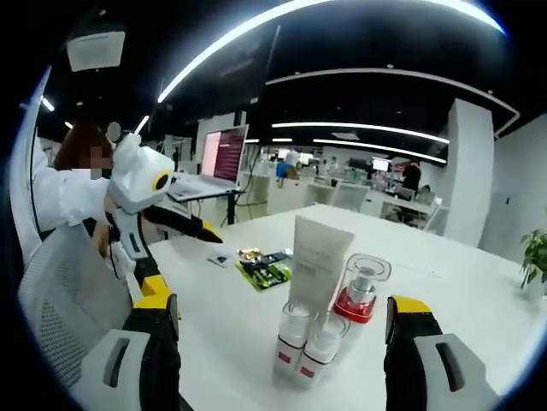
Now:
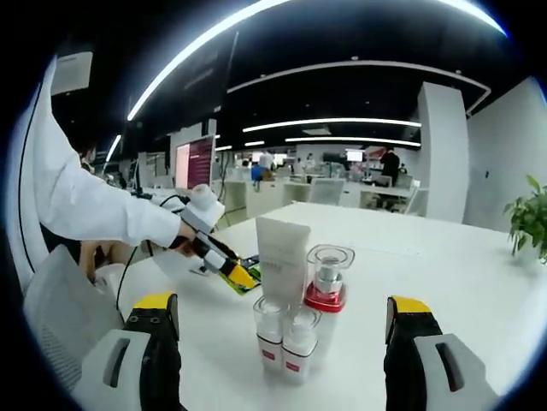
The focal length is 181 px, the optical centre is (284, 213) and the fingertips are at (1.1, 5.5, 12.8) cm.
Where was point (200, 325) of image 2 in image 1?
[212, 317]
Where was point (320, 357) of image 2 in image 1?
[335, 365]
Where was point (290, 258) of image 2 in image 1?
[325, 262]
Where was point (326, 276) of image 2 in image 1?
[361, 286]
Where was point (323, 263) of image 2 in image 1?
[360, 272]
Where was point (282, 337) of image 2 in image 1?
[305, 342]
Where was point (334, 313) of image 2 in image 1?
[361, 324]
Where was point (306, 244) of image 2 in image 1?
[346, 251]
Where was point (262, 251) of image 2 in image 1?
[298, 252]
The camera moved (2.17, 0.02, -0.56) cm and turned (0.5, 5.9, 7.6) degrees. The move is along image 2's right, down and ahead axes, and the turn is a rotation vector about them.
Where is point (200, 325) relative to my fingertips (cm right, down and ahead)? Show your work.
Same point in image 1: (212, 317)
Lens distortion: too large to triangulate
Depth ≈ 23.3 cm
Right of the camera ≈ -13.8 cm
Down from the camera ≈ 18.4 cm
Offset = (right, down, depth) - fingertips = (-13.8, 18.4, 23.3) - (1.1, 5.5, 12.8) = (-14.9, 12.9, 10.5) cm
If I closed now, would that point be between the fingertips? no
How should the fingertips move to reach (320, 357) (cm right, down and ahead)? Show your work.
Same point in image 1: (335, 365)
Lens distortion: too large to triangulate
Depth ≈ 15.5 cm
Right of the camera ≈ 4.0 cm
Down from the camera ≈ 16.3 cm
Offset = (right, down, depth) - fingertips = (4.0, 16.3, 15.5) - (1.1, 5.5, 12.8) = (2.9, 10.8, 2.7) cm
If I closed now, would that point be between the fingertips? no
